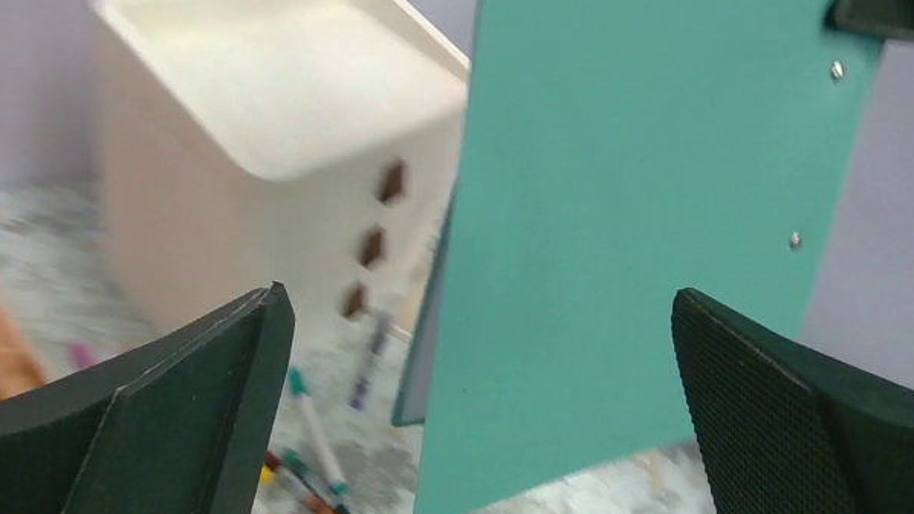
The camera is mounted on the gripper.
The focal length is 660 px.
Q1. In which lateral direction, left or right, does the green folder seen at (662, 112) sit relative to the gripper?
A1. Should be right.

Q2. How far is the green folder seen at (662, 112) in front of your fingers, counting only the gripper's forward direction? Answer in m.
A2. Roughly 0.112 metres.

